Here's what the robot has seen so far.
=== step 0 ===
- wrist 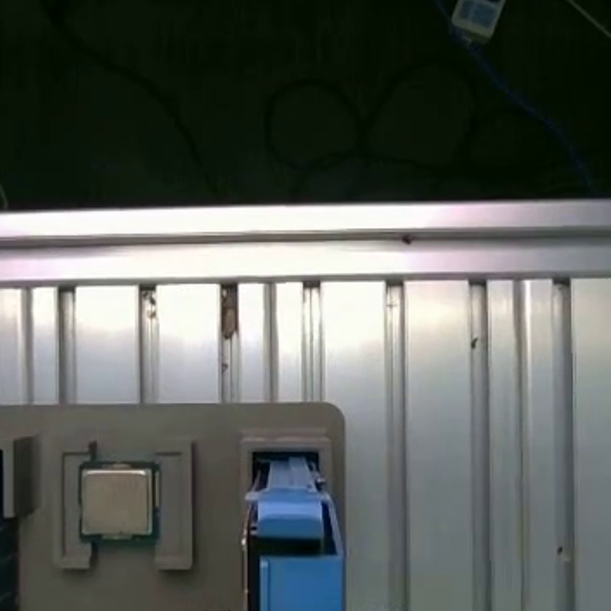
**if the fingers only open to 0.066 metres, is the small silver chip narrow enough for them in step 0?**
Yes

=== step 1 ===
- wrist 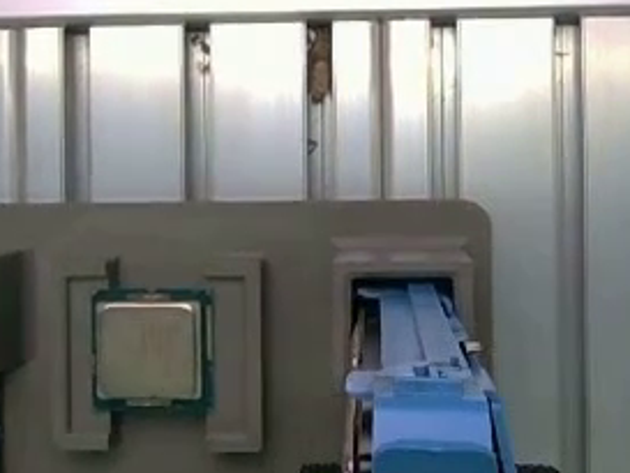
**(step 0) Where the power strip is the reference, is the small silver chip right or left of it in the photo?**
Left

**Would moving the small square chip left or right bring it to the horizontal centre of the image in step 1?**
Right

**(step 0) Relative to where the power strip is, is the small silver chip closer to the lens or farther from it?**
Closer

